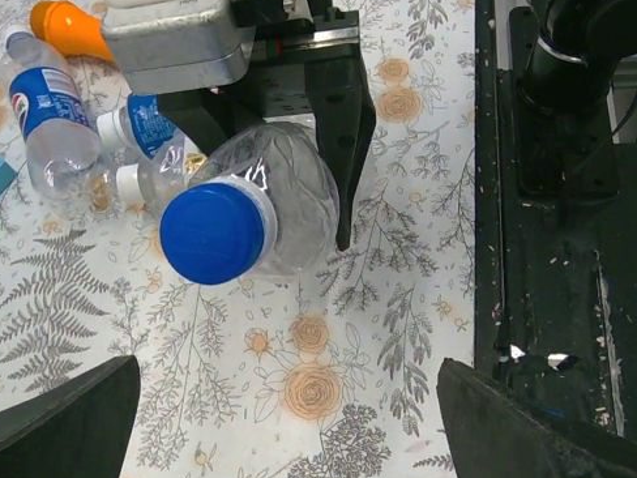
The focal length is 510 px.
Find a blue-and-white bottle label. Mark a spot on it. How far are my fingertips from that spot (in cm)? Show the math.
Where the fingertips would meet: at (289, 371), depth ≈ 14.9 cm
Blue-and-white bottle label: at (45, 94), depth ≈ 42.7 cm
Forward = object depth − fingertip depth = 42.7 − 14.9 = 27.8 cm
Right of the fingertips ≈ -20.8 cm
Down from the fingertips ≈ -19.8 cm
Total distance = √(forward² + right² + down²) = √(27.8² + (-20.8)² + (-19.8)²) = 40.0 cm
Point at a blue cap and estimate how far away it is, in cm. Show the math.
Location: (213, 225)
Edges: (165, 256), (258, 210)
Size in pixels = √((258 − 165)² + (256 − 210)²) = 104 px
Physical size ≈ 3.1 cm
Distance from the camera = focal length × physical size / size in pixels = 510 × 3.1 / 104 = 15.2 cm
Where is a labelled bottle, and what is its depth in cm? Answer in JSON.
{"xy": [137, 128], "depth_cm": 40.5}
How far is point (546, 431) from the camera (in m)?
0.091
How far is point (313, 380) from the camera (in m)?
0.358
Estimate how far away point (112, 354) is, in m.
0.390
